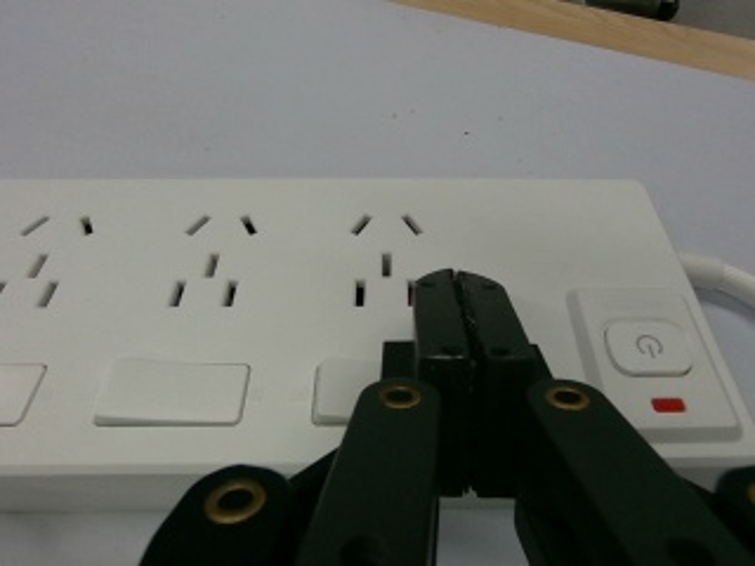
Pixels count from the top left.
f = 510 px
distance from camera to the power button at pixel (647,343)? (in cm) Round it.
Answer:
approx. 11 centimetres
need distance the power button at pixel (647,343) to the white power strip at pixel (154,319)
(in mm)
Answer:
approx. 112 millimetres
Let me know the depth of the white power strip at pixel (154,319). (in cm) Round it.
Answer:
approx. 12 centimetres
